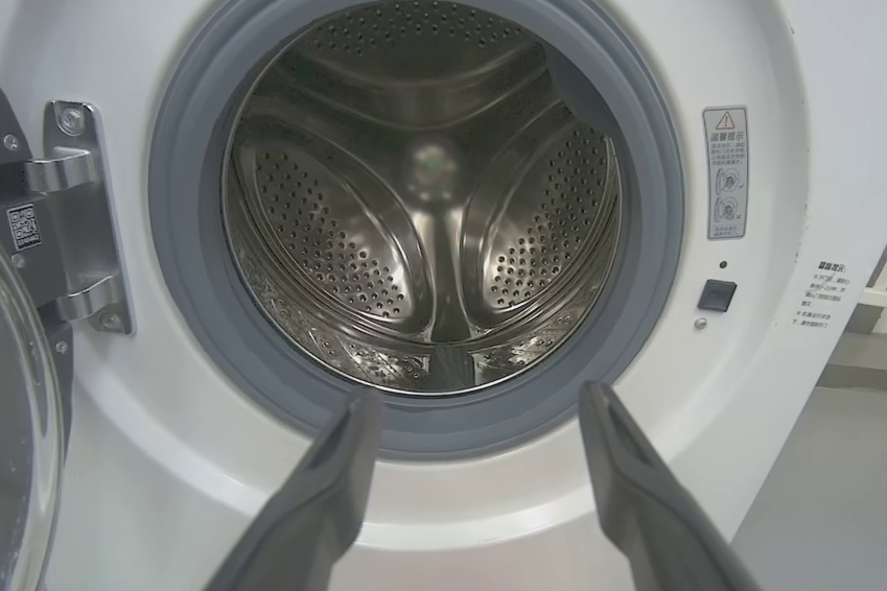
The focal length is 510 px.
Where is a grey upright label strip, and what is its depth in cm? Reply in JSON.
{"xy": [725, 173], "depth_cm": 32.0}
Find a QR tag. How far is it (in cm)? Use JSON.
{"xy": [22, 228], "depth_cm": 24.9}
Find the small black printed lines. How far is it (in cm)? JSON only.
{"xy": [821, 292], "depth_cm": 34.3}
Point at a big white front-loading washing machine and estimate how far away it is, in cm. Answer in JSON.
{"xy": [855, 108], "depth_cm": 28.8}
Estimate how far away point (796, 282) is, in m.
0.338
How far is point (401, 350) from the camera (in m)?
0.752
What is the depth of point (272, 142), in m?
0.631
